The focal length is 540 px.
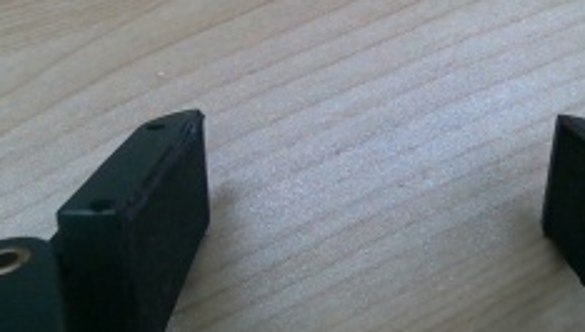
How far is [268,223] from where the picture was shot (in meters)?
0.109

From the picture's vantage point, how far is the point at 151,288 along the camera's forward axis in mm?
73

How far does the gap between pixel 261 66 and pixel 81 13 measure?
0.047m

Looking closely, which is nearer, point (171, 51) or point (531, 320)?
point (531, 320)

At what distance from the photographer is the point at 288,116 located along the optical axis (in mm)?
119

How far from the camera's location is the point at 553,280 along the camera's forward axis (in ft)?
0.334

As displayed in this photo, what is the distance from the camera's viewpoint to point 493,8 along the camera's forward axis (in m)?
0.128

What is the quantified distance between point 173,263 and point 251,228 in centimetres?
3.0

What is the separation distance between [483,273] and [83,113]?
90 mm

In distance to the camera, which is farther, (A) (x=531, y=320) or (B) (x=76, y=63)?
(B) (x=76, y=63)

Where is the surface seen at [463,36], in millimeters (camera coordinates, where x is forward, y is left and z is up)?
(125, -41, 31)

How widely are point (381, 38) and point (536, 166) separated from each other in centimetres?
4.5

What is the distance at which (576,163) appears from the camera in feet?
0.268

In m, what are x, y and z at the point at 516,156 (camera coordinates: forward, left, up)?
(0.112, -0.047, 0.002)

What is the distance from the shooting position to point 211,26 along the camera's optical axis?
0.129 m

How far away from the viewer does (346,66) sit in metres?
0.123

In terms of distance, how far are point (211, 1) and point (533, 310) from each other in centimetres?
9.9

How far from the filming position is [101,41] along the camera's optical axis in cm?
12.9

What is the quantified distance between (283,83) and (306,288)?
46 mm

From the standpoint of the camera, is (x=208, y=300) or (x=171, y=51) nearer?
(x=208, y=300)

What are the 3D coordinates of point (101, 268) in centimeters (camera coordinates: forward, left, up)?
(6.7, 2.3, -1.2)
